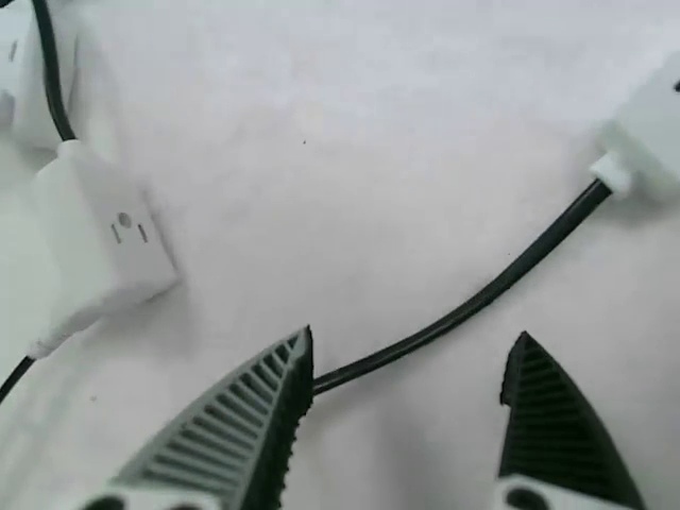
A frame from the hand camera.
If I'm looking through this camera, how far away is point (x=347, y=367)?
It's about 15.2 cm away.
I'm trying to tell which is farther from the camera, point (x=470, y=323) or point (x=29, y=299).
I'd go with point (x=29, y=299).
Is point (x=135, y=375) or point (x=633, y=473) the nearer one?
Going with point (x=633, y=473).
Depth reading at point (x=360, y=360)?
It's 15.1 cm away.
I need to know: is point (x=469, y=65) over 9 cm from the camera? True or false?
True
